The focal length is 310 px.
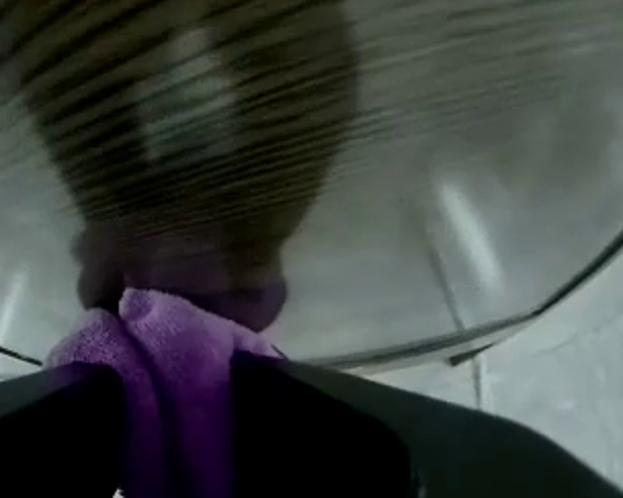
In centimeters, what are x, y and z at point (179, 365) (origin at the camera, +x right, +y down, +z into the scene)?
(-3.9, 3.8, 9.0)

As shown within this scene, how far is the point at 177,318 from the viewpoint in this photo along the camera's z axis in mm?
93

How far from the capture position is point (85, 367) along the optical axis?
0.070 meters

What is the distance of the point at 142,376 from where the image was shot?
0.082 m

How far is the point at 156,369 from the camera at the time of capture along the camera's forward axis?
8.6 cm

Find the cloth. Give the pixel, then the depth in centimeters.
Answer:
(175,333), 9.2 centimeters

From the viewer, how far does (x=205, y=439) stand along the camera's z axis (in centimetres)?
8.8

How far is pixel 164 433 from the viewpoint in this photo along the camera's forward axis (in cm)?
8.4

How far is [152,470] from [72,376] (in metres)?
0.045

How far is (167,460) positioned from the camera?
84 millimetres

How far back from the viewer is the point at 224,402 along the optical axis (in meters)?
0.095

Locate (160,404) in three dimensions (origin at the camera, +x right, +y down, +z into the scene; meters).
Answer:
(-0.042, 0.050, 0.085)
